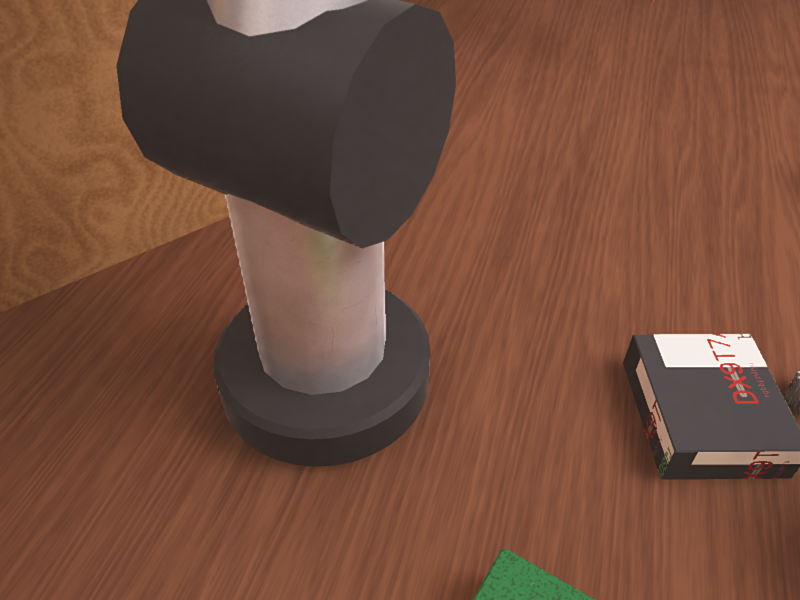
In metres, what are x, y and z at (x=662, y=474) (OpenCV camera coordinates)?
(0.149, 0.099, 0.384)

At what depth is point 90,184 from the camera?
473 millimetres

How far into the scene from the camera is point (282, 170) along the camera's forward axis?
25.8cm

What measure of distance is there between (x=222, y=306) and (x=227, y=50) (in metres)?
0.259

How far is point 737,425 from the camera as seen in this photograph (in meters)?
0.380

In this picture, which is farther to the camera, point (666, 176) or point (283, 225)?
point (666, 176)

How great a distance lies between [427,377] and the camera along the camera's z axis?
412 mm

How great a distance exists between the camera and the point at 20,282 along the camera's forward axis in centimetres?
48.0

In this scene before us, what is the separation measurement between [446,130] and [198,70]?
0.118 meters

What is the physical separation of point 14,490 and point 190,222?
24.0cm

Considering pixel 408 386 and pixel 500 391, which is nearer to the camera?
pixel 408 386

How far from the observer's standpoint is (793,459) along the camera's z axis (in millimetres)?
374

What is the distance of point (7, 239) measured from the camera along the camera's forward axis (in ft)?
1.499

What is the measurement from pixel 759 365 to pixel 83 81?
1.501 feet

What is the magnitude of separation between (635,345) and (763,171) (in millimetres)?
303

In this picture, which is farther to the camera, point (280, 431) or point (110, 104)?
point (110, 104)

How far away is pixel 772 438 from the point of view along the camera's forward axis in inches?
14.70

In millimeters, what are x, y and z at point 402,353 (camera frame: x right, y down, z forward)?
(2, 32, 410)

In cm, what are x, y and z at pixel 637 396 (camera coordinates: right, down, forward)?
(14.8, 6.0, 42.3)

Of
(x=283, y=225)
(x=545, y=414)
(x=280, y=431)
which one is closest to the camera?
(x=283, y=225)

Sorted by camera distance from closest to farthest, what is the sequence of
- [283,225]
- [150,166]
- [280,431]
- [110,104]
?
[283,225] → [280,431] → [110,104] → [150,166]

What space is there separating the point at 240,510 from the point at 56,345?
0.190m

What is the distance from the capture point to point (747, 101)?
28.11 inches
